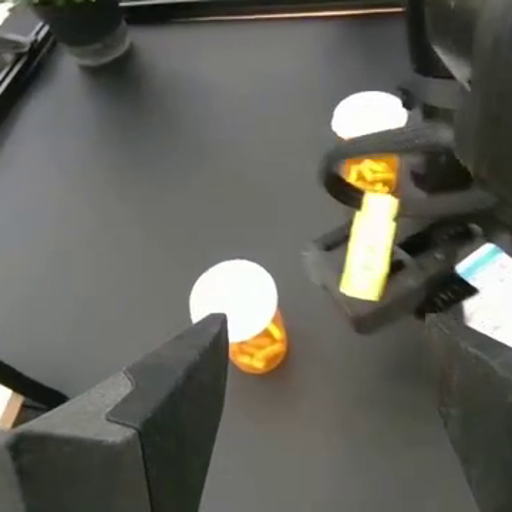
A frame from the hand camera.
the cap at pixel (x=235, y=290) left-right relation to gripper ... left
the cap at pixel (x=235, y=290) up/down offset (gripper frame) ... 0.04 metres down
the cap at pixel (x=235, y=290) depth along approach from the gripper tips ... 0.13 metres
